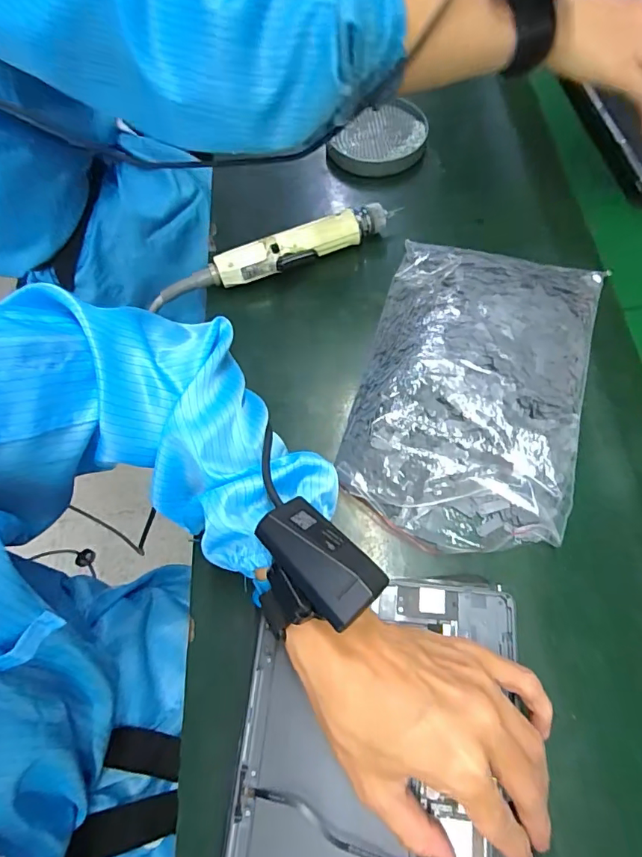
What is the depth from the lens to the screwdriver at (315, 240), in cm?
45.8
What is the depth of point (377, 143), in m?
0.521
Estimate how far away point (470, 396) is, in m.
0.373
